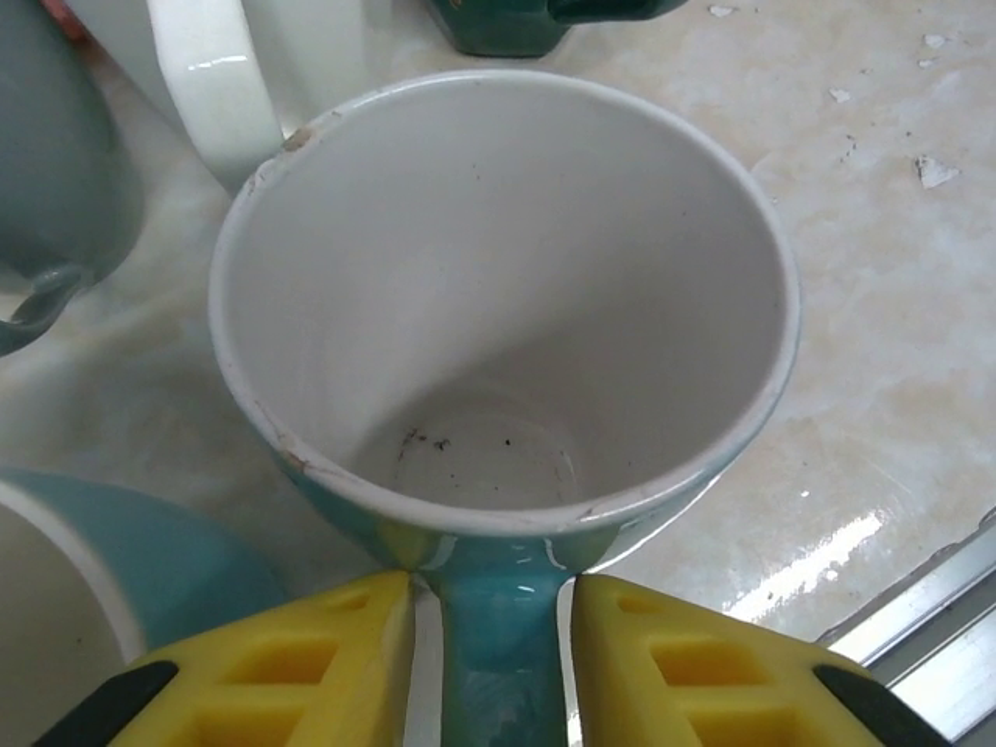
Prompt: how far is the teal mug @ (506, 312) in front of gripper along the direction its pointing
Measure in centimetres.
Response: 5.9

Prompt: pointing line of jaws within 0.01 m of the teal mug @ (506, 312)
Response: no

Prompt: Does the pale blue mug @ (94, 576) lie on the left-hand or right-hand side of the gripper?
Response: left

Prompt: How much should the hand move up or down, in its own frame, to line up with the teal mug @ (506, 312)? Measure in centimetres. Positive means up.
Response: 2.5

